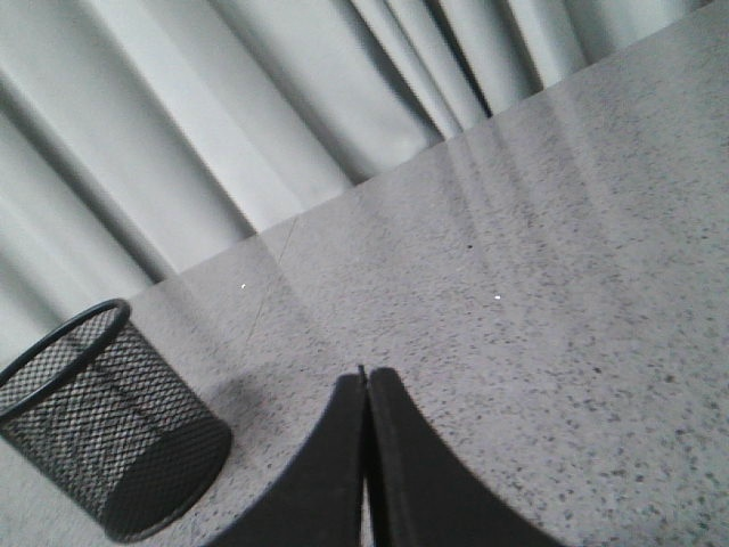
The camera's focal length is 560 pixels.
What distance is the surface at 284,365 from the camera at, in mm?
358 millimetres.
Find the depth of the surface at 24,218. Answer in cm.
64.1 centimetres.
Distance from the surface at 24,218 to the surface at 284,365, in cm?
45.6 centimetres.
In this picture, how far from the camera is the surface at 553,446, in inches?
8.1 inches.
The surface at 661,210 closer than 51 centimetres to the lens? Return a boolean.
True
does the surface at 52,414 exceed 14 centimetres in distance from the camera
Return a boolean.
True
